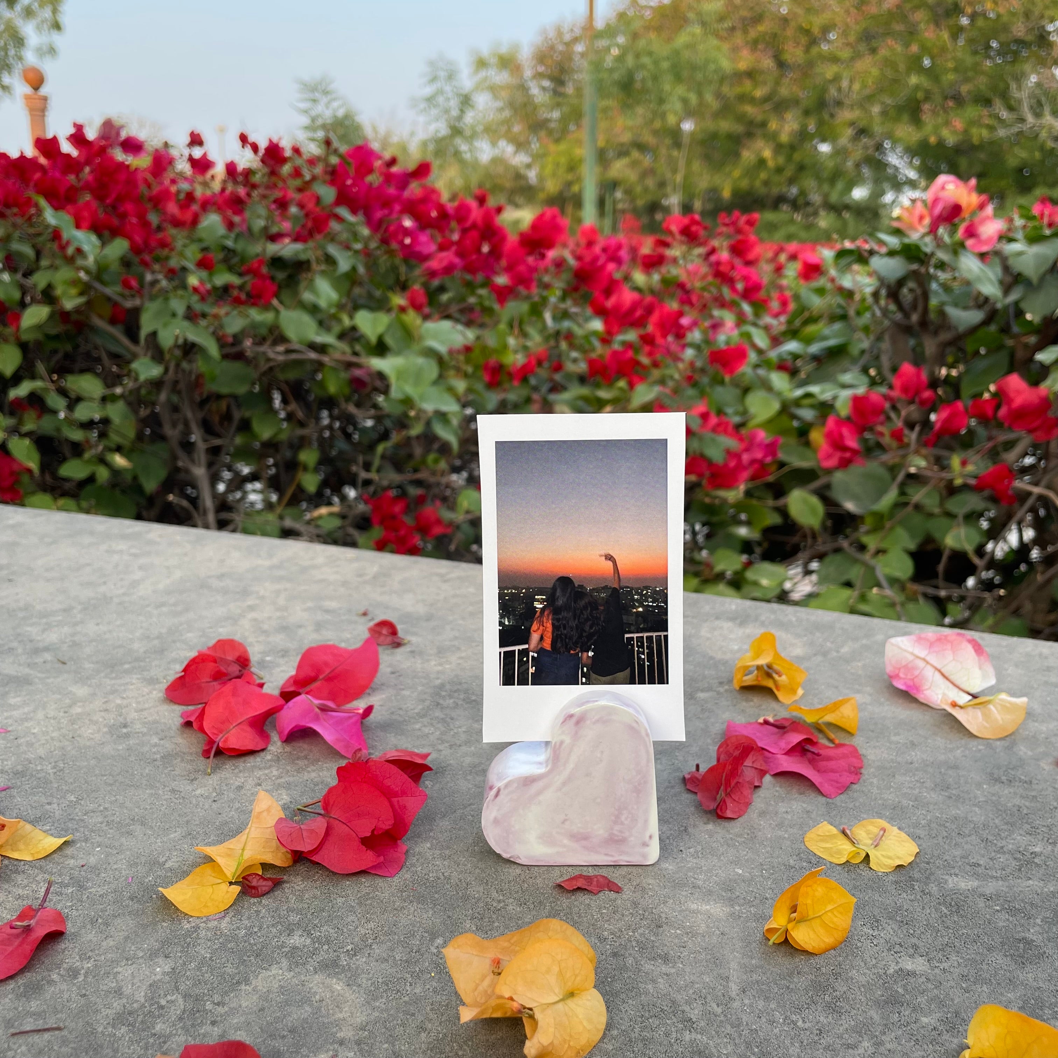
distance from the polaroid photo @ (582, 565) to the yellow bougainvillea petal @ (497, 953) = 10.1 cm
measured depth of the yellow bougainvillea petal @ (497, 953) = 30.2 cm
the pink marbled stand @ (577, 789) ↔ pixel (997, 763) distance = 13.8 cm
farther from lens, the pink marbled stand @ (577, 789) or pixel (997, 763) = pixel (997, 763)
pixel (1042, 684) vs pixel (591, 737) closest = pixel (591, 737)
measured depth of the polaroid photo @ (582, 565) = 35.1 cm
